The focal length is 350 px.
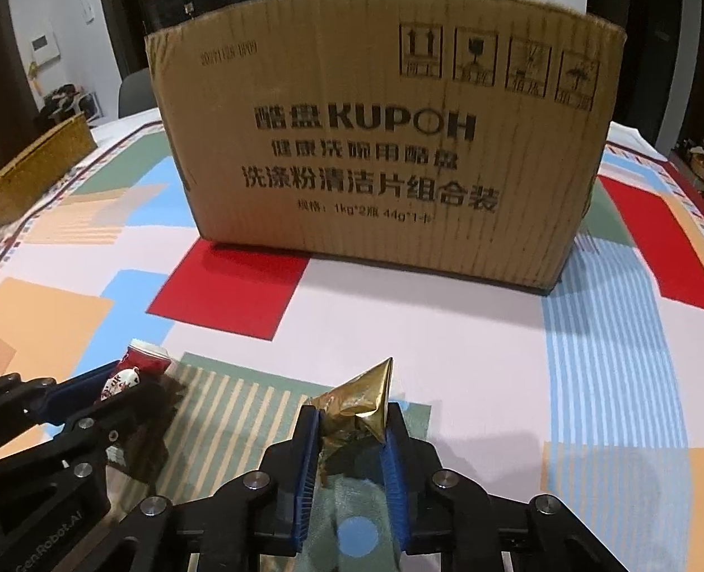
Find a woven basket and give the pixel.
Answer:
[35,170]

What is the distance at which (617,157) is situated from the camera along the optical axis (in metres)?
0.34

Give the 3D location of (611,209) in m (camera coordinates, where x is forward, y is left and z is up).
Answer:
(0.249, -0.238, 0.078)

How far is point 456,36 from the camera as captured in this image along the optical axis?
0.337 feet

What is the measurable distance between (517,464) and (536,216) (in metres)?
0.11

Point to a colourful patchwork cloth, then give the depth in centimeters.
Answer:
(623, 326), 16.3 centimeters

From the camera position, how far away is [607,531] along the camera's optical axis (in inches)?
3.55

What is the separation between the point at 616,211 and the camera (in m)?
0.25

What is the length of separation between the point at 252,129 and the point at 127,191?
27.6 centimetres

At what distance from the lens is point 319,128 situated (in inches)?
5.83

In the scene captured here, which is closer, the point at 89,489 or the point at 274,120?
the point at 89,489

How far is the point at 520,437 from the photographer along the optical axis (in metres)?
0.13

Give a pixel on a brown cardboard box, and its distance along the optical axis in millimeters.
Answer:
(383, 147), 147 millimeters

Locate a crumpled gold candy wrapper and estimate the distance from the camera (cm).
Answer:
[358, 408], 10.1 cm

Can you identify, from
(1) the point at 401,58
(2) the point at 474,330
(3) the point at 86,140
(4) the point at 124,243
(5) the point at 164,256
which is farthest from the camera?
(3) the point at 86,140

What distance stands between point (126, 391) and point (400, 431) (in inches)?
4.47

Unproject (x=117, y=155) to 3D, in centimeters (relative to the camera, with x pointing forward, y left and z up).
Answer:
(45.3, 38.7, 23.0)

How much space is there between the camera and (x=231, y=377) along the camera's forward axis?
161 millimetres

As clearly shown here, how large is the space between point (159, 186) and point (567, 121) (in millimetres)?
367

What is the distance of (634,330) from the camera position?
160 mm

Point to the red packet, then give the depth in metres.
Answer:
(136, 368), 0.136 metres

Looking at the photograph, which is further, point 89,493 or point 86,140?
point 86,140
